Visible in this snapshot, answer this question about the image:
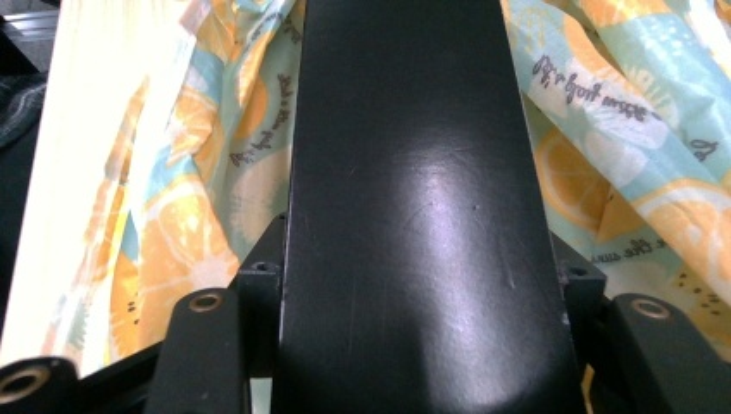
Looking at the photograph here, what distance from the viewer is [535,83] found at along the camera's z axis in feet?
0.369

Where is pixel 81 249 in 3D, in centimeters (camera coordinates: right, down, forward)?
(-11.1, 1.6, 14.6)

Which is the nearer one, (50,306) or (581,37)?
(581,37)

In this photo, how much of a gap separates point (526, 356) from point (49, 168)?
0.658 feet

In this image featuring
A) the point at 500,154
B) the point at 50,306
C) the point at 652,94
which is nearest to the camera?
the point at 500,154

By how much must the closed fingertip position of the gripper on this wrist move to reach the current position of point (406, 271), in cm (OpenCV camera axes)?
(-0.1, 0.4, -4.1)

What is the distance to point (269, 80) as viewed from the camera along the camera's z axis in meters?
0.160

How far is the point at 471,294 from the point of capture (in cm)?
7.0

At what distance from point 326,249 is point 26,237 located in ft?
0.515

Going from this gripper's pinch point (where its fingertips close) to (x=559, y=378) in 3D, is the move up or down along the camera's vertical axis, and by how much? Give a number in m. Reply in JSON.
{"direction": "down", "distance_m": 0.021}

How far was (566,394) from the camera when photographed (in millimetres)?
63

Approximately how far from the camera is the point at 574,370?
0.065m

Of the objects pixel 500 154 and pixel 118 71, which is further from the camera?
pixel 118 71

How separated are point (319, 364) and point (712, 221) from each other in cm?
9.3

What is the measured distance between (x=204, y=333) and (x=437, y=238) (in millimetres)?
45

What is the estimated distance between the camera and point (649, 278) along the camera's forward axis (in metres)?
0.123

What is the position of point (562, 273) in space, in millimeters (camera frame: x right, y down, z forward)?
(40, 13, 75)

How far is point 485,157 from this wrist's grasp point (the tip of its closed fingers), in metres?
0.040

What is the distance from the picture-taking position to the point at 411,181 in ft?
0.259

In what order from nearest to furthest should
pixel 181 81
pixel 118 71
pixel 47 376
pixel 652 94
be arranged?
pixel 47 376
pixel 652 94
pixel 181 81
pixel 118 71

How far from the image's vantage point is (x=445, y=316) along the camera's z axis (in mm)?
68

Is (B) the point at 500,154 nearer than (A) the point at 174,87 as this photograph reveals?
Yes

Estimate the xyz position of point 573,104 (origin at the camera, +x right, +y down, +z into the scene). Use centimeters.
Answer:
(6.0, -3.0, 10.7)

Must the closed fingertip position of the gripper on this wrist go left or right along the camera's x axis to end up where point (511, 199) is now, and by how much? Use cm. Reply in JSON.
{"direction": "right", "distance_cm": 2.2}

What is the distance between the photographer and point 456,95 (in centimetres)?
8.8

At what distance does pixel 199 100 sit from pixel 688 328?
137 millimetres

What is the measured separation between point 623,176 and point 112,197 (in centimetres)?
18.0
